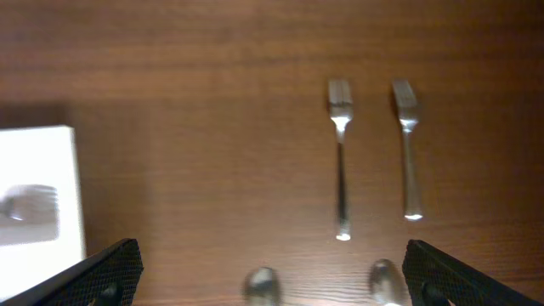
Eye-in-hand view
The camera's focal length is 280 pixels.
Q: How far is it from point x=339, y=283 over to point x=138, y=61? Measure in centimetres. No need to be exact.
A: 38 centimetres
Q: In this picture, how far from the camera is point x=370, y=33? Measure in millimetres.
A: 368 millimetres
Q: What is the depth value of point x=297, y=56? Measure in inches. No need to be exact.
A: 14 inches
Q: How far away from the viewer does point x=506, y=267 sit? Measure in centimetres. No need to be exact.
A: 37 centimetres
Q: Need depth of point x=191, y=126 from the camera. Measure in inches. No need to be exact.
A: 13 inches
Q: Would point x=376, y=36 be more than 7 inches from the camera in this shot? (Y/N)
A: Y
